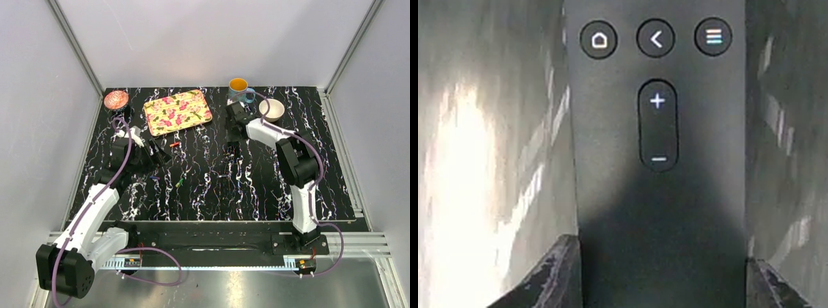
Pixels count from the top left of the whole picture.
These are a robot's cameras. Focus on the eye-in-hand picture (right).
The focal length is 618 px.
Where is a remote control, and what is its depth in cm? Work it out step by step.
Pixel: (657, 114)
Opposite edges: (573, 118), (744, 116)
Size in the image = √((744 - 573)² + (118 - 116)²) = 171 px
Physical size ≈ 3.6 cm
Distance from the camera = focal length · physical size / size in the image = 618 · 3.6 / 171 = 13.0 cm
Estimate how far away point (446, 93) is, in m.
0.147
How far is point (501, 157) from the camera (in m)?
0.151
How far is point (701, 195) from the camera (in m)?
0.133
